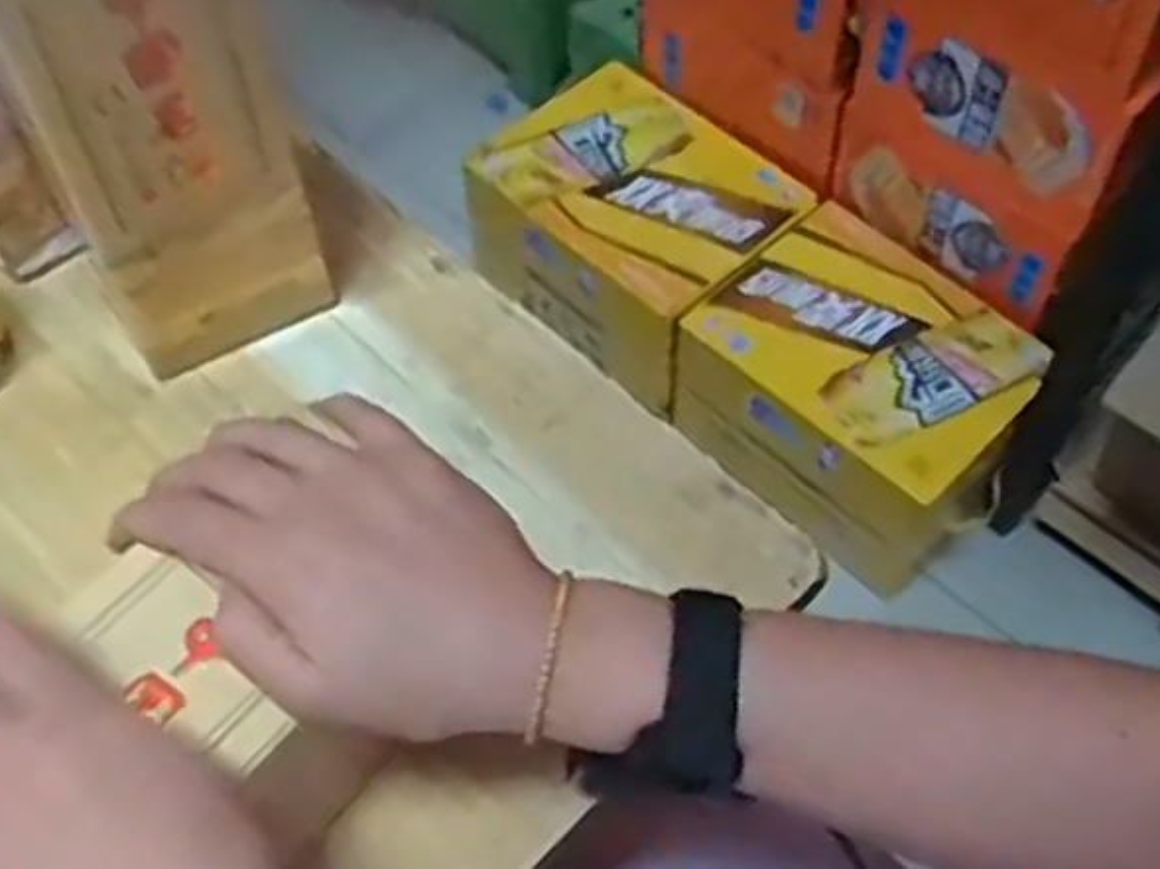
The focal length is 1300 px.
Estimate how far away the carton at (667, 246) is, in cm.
127.1
